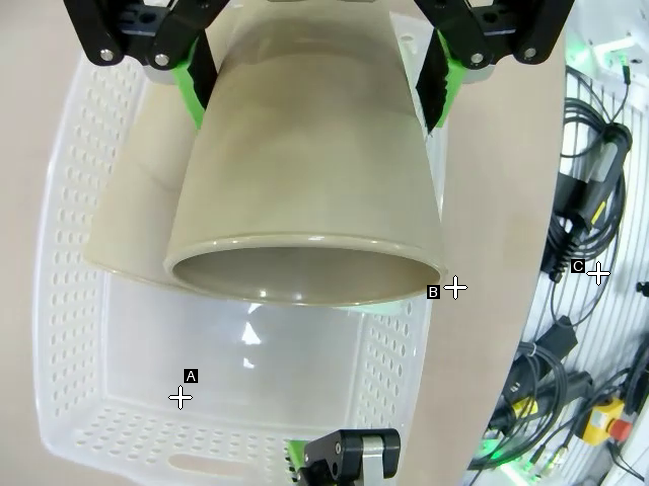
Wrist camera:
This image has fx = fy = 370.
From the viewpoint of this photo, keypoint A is 26.3cm away.
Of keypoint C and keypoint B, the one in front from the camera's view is keypoint B.
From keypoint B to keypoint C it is 38.3cm.
